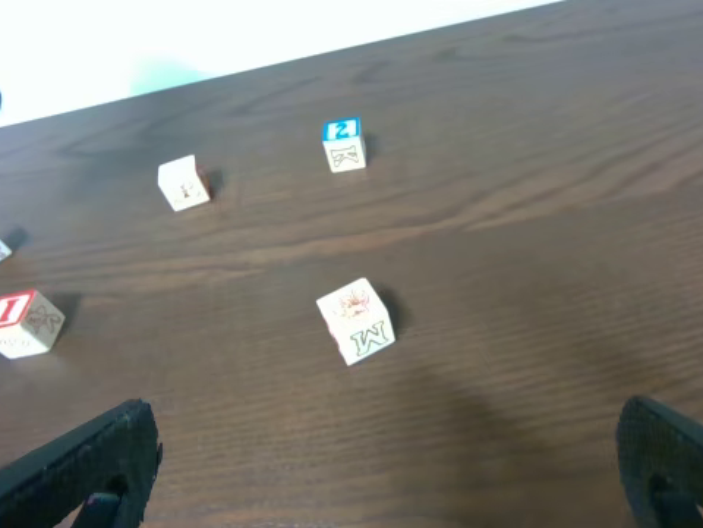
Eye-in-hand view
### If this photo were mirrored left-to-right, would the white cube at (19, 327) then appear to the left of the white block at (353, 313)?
no

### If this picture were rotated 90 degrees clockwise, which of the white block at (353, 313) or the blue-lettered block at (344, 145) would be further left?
the white block

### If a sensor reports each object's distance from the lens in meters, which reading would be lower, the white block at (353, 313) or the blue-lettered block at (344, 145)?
the white block

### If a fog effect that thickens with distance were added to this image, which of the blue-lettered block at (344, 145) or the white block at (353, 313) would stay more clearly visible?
the white block

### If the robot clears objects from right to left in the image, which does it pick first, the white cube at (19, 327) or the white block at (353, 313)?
the white block

